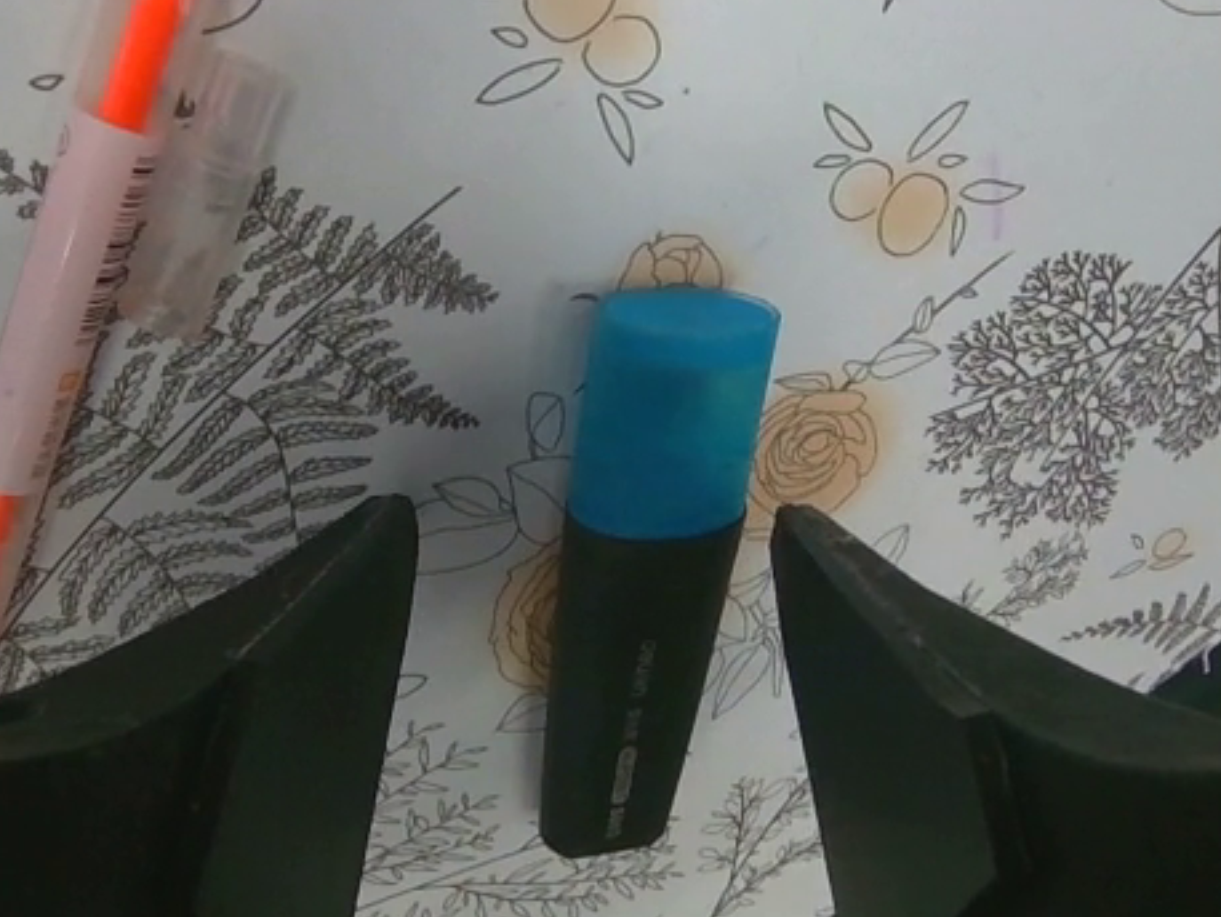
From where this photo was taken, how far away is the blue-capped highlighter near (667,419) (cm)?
The camera is 14.1 cm from the blue-capped highlighter near (667,419).

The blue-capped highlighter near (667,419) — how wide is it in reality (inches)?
1.0 in or so.

